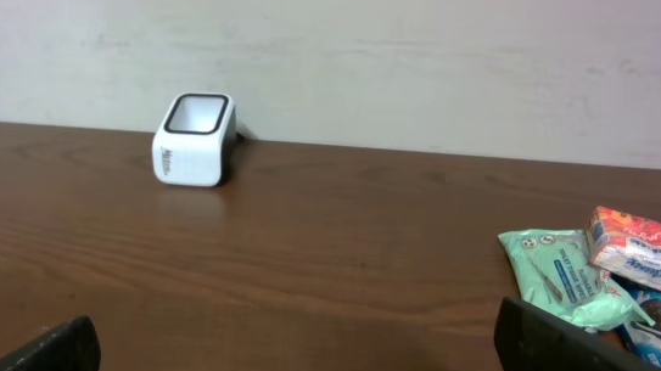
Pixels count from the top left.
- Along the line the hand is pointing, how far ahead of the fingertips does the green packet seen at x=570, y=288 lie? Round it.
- About 18 centimeters.
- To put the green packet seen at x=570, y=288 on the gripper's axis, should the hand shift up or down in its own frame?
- Down.
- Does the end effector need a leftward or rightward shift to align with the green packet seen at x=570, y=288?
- Right.
